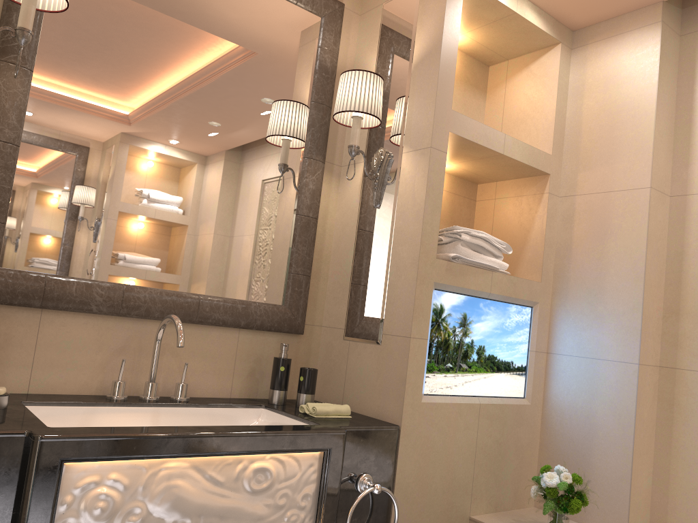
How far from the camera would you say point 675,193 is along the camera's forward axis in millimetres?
2271

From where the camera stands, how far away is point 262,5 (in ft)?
7.15

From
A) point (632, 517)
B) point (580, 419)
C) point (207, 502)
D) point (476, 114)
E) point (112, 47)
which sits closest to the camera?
point (207, 502)

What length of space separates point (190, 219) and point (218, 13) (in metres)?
0.72

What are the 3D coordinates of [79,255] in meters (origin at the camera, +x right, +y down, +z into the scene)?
(-0.80, -0.02, 1.79)

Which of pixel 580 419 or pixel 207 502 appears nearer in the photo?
pixel 207 502

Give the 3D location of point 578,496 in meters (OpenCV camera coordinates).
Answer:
(0.76, 0.78, 1.99)

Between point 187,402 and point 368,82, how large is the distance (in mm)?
1215

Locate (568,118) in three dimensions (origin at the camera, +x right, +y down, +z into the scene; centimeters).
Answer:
(91, -60, 251)

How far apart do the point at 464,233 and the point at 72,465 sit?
56.3 inches

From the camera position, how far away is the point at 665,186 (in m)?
2.26

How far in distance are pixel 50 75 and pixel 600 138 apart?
1963 millimetres

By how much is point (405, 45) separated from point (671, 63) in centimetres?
103

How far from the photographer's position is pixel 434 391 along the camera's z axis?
2.05m

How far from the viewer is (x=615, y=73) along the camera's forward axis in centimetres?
238

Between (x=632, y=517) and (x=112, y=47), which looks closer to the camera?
(x=112, y=47)

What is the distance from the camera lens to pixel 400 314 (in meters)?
2.02

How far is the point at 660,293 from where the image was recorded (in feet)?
7.33

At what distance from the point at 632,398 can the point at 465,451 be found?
0.62 meters

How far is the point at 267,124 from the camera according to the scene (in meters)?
2.19

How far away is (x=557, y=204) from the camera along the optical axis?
2478mm

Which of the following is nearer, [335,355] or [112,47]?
[112,47]

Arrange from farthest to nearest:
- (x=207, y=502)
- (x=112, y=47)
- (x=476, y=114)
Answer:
(x=476, y=114), (x=112, y=47), (x=207, y=502)
